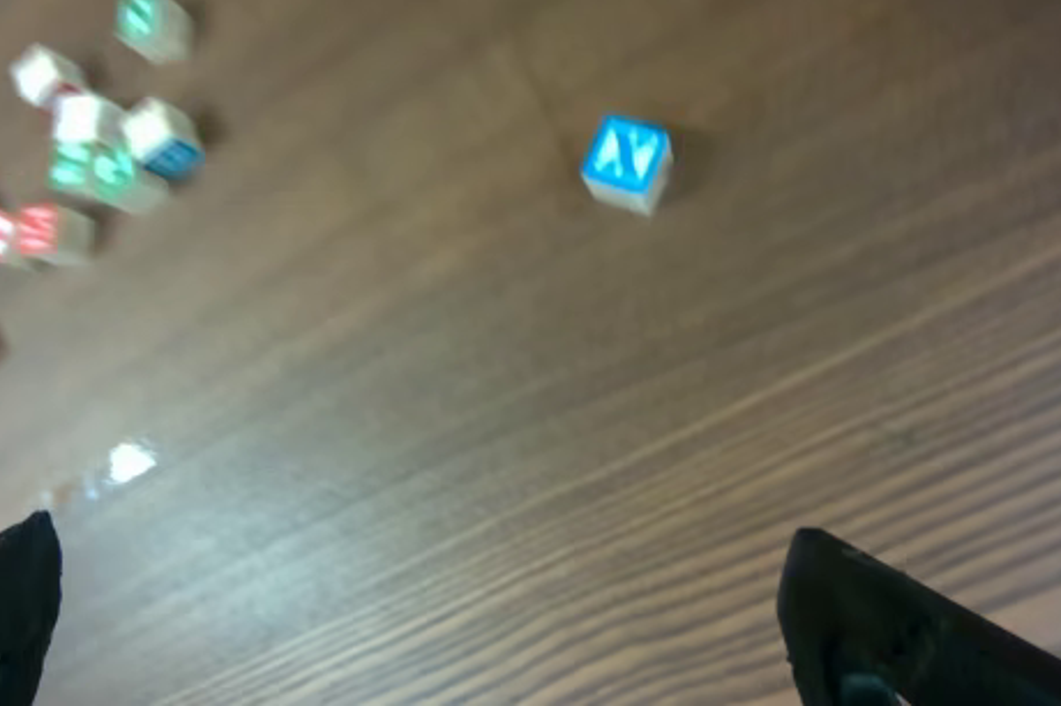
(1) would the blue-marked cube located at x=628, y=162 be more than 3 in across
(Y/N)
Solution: N.
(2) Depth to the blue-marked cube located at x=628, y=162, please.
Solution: 32.6 cm.
